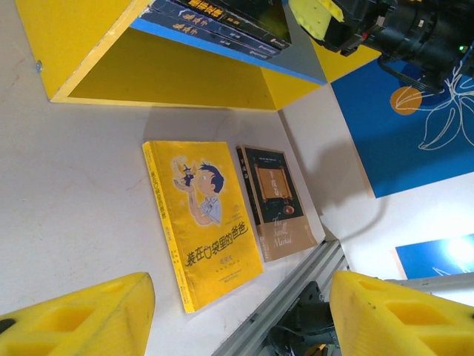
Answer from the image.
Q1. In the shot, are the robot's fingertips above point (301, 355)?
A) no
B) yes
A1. B)

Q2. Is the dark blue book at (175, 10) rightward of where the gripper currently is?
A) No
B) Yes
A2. A)

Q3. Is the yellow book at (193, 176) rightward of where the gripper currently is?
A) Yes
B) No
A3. B)

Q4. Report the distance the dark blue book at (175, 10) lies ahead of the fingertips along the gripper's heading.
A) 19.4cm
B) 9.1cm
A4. A)

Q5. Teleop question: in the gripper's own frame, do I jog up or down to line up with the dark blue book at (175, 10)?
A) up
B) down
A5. A)

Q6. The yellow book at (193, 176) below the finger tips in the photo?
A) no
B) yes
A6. A)

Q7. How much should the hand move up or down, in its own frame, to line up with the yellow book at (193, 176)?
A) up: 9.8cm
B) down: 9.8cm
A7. B)

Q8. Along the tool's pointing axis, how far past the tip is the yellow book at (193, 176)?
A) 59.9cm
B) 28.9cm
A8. B)

